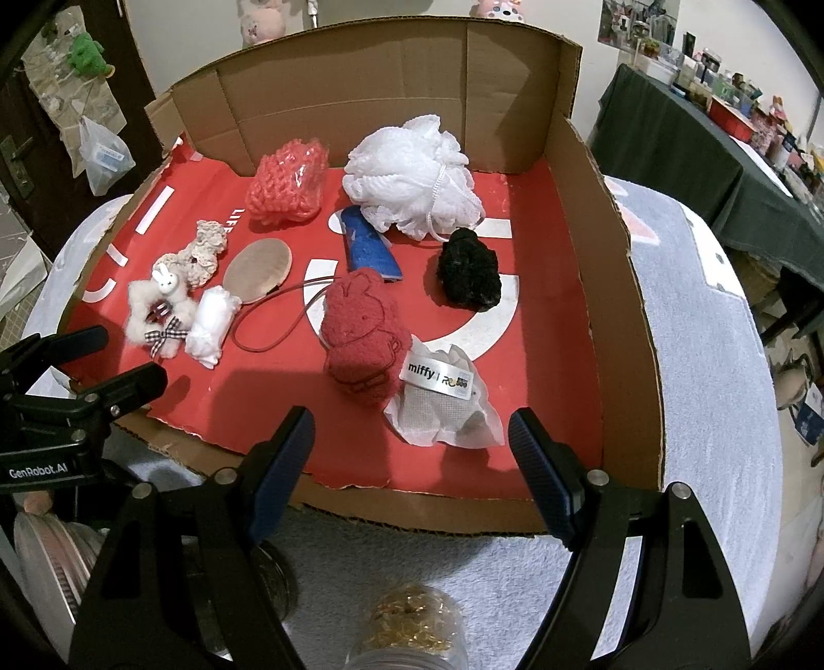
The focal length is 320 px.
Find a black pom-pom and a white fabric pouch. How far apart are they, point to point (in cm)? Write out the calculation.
Black pom-pom: pixel (467, 264), depth: about 16.0 cm
White fabric pouch: pixel (425, 417), depth: about 14.0 cm
Difference in the image plane: about 7.7 cm
Depth difference = 16.0 - 14.0 = 2.0 cm
Straight-line distance = sqrt(difference in the image plane^2 + depth difference^2) = sqrt(7.7^2 + 2.0^2) = 8.0 cm
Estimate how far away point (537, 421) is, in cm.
9.7
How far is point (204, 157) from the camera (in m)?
0.250
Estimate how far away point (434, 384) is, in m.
0.137
